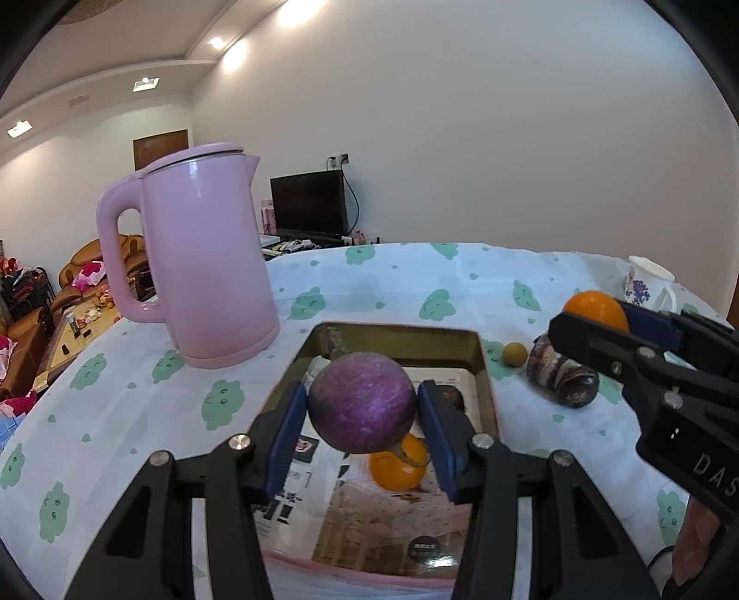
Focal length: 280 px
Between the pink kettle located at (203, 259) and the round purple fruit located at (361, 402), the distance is 0.220 m.
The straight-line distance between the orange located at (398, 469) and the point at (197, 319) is 0.236 m.
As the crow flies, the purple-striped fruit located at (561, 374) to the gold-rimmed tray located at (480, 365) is 0.081 m.
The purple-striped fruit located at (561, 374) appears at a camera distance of 0.198 m.
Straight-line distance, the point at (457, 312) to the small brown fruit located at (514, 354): 0.117 m.
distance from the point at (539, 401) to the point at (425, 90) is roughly 1.602 m
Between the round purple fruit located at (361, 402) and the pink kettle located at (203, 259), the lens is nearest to the round purple fruit.
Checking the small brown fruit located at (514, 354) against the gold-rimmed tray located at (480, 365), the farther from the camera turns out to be the small brown fruit.
